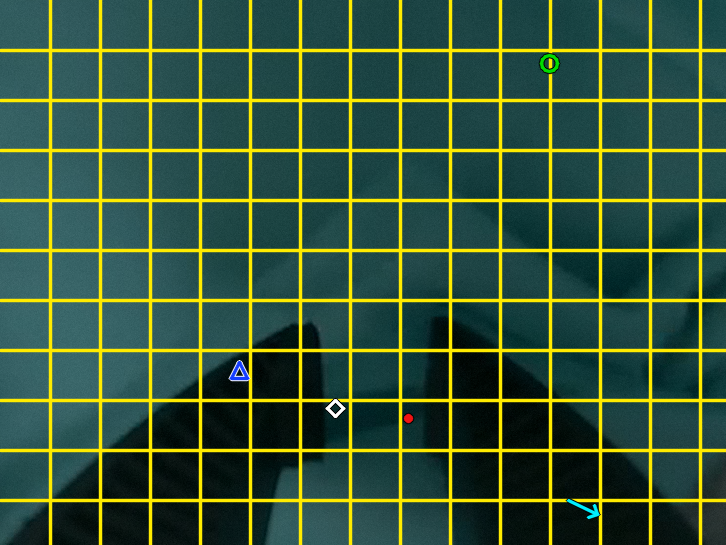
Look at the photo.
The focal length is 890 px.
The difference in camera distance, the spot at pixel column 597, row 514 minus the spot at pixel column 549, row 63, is -33 millimeters.
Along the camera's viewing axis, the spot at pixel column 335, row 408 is 135 millimeters out.
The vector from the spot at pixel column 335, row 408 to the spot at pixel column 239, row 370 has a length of 24 millimeters.
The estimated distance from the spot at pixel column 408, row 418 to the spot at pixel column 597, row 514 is 47 millimeters.
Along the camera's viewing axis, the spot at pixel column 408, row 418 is 135 millimeters out.
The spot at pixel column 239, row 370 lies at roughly 116 millimeters from the camera.
